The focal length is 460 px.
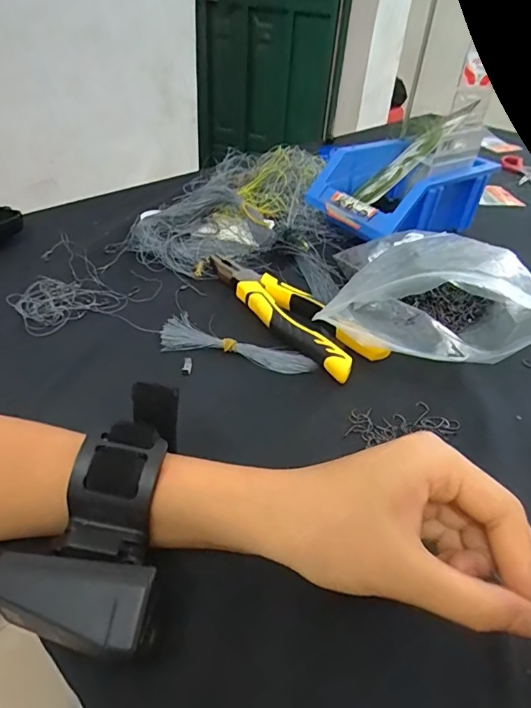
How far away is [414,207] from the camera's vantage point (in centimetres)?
46.4

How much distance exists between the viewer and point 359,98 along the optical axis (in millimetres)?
2168

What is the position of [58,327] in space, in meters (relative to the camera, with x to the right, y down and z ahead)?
(-0.164, -0.021, 0.364)

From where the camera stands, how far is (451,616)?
16.9cm

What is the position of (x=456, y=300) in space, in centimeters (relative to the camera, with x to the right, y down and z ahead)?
(17.1, -4.8, 41.1)

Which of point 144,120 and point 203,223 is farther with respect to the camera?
point 144,120

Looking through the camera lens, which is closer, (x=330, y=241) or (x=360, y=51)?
(x=330, y=241)

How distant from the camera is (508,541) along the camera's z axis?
0.183 metres

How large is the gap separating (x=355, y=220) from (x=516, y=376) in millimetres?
229

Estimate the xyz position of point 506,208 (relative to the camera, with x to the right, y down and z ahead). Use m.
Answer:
(0.341, -0.205, 0.648)

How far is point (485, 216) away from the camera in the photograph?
63.3cm

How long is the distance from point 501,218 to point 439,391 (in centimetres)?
40.6

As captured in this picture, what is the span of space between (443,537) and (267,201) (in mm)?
434

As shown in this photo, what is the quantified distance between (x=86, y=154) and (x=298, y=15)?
1202 mm

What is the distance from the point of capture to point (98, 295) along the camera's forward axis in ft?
1.308

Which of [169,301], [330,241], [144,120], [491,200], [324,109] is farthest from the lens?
[324,109]

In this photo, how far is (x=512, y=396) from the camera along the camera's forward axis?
13.23 inches

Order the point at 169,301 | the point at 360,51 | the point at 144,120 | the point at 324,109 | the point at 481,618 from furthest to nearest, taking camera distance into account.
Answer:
the point at 324,109
the point at 360,51
the point at 144,120
the point at 169,301
the point at 481,618

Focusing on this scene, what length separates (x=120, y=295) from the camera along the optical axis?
0.405 metres

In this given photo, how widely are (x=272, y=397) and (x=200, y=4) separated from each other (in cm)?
239.3

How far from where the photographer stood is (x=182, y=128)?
149.3cm

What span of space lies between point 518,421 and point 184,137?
148.4cm
